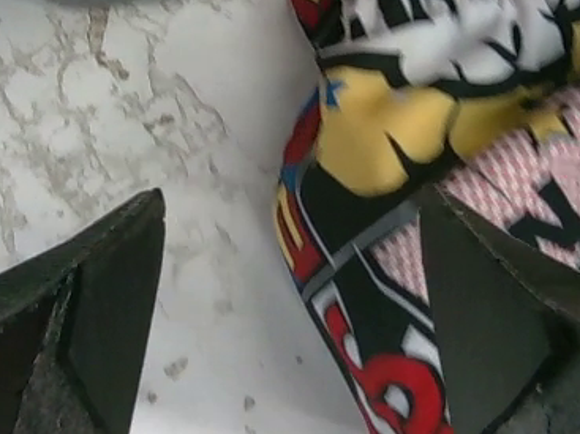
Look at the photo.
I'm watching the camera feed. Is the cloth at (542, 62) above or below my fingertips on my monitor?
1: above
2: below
1
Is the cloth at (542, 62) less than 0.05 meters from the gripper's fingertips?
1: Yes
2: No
2
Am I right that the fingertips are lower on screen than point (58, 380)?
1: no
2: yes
1
